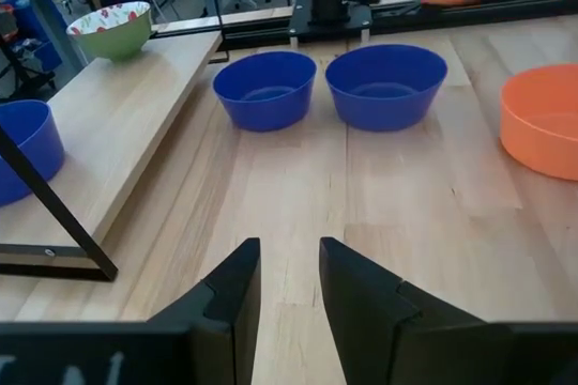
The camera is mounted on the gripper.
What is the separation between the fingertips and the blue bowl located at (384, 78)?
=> 381 millimetres
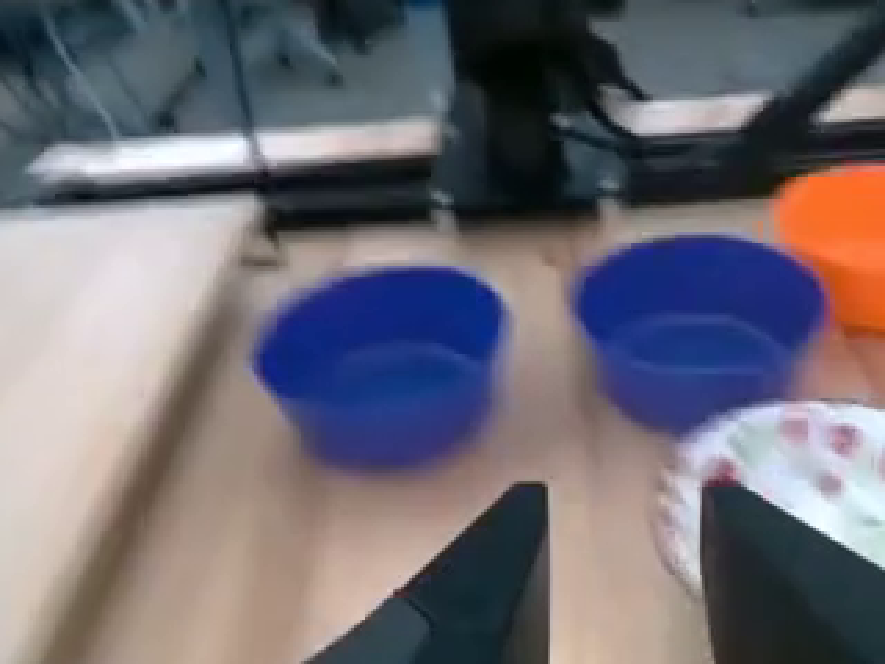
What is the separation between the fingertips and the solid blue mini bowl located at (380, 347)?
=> 377 millimetres
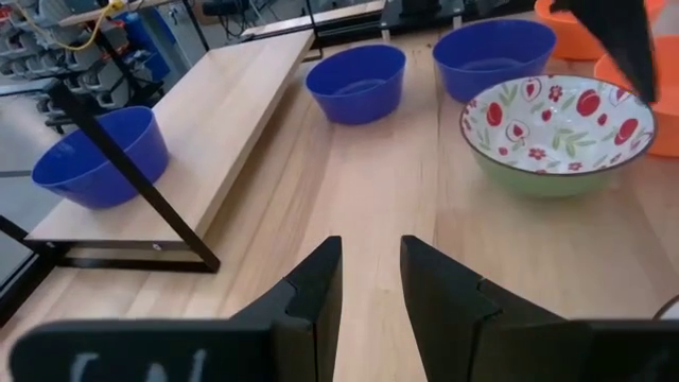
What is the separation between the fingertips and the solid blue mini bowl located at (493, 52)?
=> 394 millimetres
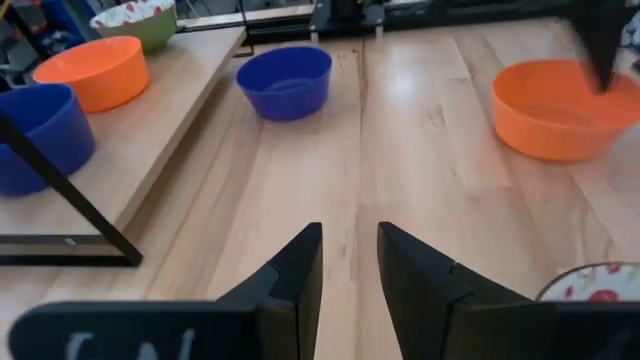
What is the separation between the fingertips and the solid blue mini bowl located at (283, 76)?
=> 389 millimetres
